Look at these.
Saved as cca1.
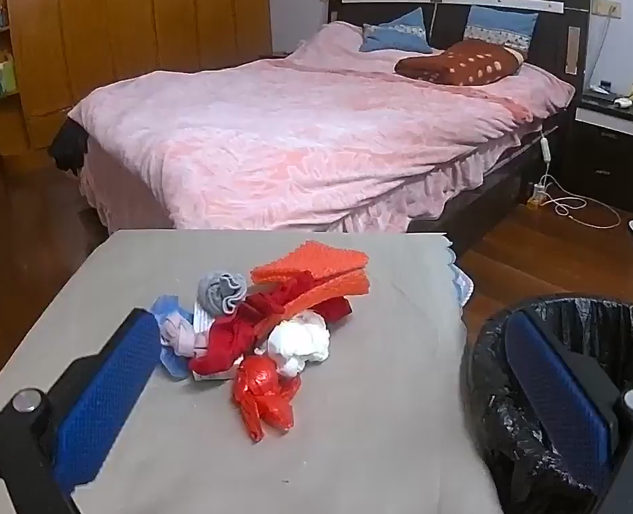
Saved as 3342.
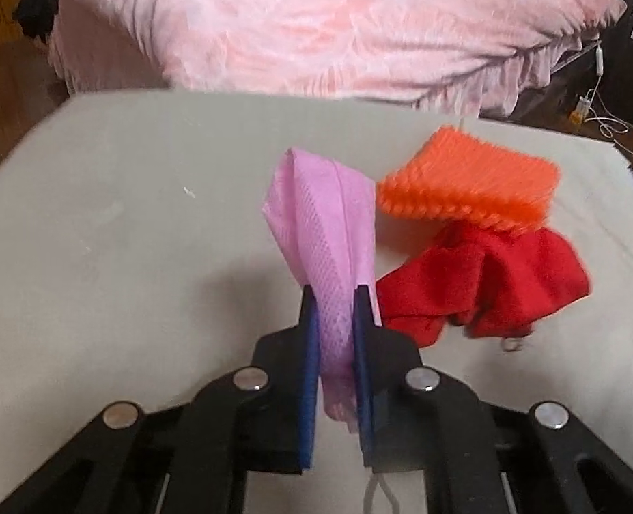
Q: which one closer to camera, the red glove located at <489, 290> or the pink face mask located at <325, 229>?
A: the pink face mask
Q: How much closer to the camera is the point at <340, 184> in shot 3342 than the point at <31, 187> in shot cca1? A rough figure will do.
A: 224 cm
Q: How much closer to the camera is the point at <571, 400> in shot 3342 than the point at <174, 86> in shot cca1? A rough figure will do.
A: 153 cm
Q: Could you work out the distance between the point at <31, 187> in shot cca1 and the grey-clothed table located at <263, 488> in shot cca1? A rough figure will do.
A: approx. 287 cm
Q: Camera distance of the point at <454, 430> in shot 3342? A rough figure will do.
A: approx. 7 cm
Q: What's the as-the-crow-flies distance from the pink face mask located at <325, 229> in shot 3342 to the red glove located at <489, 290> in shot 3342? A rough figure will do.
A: approx. 11 cm
